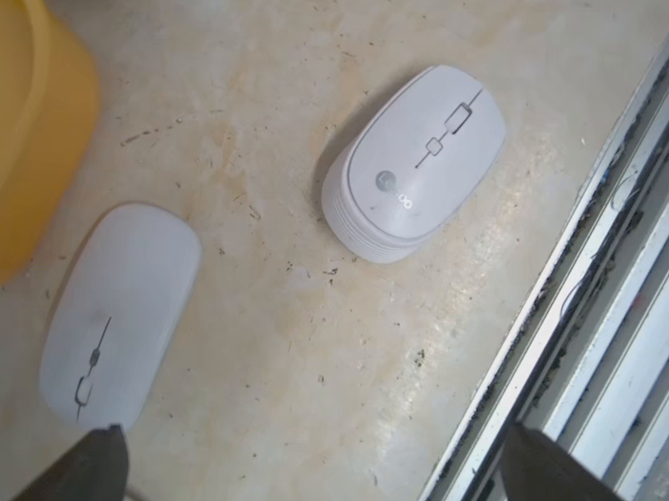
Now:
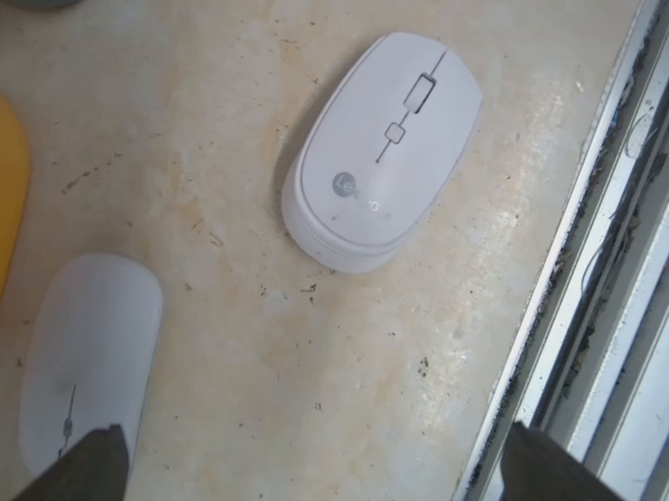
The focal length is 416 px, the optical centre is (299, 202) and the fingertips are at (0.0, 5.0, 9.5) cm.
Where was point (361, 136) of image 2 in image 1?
[406, 144]
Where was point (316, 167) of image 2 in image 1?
[363, 162]
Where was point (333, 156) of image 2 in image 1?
[380, 155]
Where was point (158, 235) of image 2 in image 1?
[202, 199]
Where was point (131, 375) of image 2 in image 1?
[161, 320]
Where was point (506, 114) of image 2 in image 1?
[521, 152]
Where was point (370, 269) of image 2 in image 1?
[391, 261]
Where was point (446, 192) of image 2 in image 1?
[464, 208]
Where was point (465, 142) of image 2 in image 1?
[487, 168]
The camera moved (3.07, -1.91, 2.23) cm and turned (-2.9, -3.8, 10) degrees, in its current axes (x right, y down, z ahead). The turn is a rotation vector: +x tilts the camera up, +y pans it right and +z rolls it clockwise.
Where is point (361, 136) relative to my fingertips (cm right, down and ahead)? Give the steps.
Match in image 1: (406, 144)
Lens distortion: small
With the camera's turn undone = (406, 144) rotated by (2.9, 3.8, -10) degrees = (423, 100)
Shift in x = 423 - 361 = 62 px
Pixels from centre = 423 - 299 = 124 px
Depth = (focal length * move right - pixels from centre * move ahead) / shift = (416 * 3.07 - 124 * 2.23) / 62 = (1277.12 - 276.52) / 62 = 1000.6 / 62 = 16.1 cm
Right of the camera ≈ 2.4 cm
Down from the camera ≈ -2.4 cm
From the fingertips = (right, down, depth) - fingertips = (2.4, -2.4, 16.1) - (0.0, 5.0, 9.5) = (2.4, -7.4, 6.6) cm
Is that point where the fingertips would close? no
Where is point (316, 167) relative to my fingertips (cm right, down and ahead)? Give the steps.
Match in image 1: (363, 162)
Lens distortion: small
With the camera's turn undone = (363, 162) rotated by (2.9, 3.8, -10) degrees = (382, 127)
Shift in x = 382 - 316 = 66 px
Pixels from centre = 382 - 299 = 83 px
Depth = (focal length * move right - pixels from centre * move ahead) / shift = (416 * 3.07 - 83 * 2.23) / 66 = (1277.12 - 185.09) / 66 = 1092.03 / 66 = 16.5 cm
Right of the camera = (x - centre x) * depth / focal length = (316 - 299) * 16.5 / 416 = 0.7 cm
Down from the camera = (y - centre y) * depth / focal length = (167 - 202) * 16.5 / 416 = -1.4 cm
From the fingertips = (right, down, depth) - fingertips = (0.7, -1.4, 16.5) - (0.0, 5.0, 9.5) = (0.7, -6.4, 7.0) cm
Is that point where the fingertips would close? no
